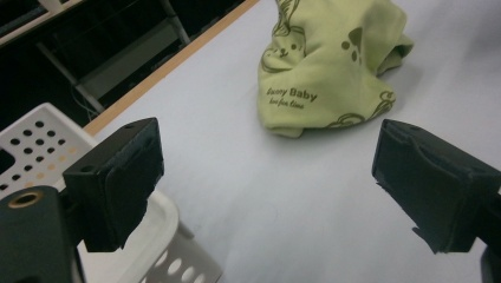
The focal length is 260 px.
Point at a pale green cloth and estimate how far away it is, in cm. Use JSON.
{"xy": [339, 41], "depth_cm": 19.6}
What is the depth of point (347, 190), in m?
0.190
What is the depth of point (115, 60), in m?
1.631
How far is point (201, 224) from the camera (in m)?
0.211
